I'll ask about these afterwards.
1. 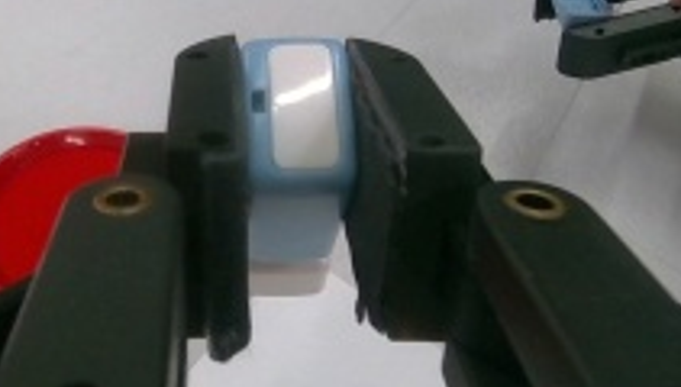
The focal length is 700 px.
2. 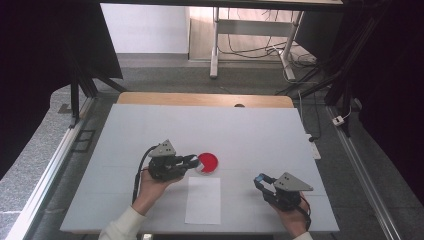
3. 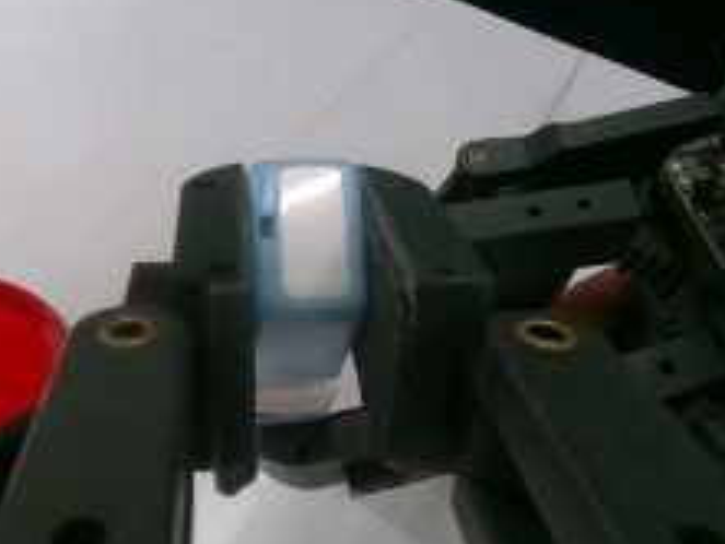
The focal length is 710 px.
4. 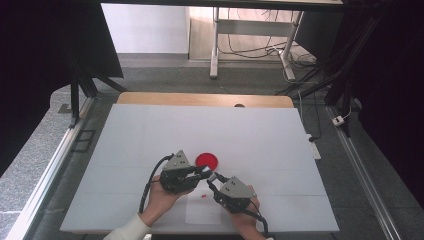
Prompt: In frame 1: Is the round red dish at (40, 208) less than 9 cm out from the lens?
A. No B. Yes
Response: A

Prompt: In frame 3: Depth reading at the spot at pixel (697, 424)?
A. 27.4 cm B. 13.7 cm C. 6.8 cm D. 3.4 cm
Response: B

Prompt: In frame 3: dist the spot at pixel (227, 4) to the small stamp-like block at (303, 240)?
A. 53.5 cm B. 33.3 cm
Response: B

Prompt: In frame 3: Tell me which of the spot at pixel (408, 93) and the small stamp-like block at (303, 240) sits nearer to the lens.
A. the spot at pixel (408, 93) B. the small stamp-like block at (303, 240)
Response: B

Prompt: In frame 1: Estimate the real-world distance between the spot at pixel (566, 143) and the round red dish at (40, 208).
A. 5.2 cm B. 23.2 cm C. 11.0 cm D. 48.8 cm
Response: B

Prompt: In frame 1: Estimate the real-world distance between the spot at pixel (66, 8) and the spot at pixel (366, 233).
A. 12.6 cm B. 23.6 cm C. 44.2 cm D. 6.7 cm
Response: B

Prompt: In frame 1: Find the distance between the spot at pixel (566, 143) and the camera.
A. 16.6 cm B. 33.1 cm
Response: B

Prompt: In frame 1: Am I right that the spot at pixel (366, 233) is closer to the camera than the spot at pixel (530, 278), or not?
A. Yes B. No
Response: B

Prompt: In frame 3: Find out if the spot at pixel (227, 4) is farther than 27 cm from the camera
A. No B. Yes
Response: B

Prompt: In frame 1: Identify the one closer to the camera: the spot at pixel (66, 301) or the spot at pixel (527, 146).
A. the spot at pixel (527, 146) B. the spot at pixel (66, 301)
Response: B

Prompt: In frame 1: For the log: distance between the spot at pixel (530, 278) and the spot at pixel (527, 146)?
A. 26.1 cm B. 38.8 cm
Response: A

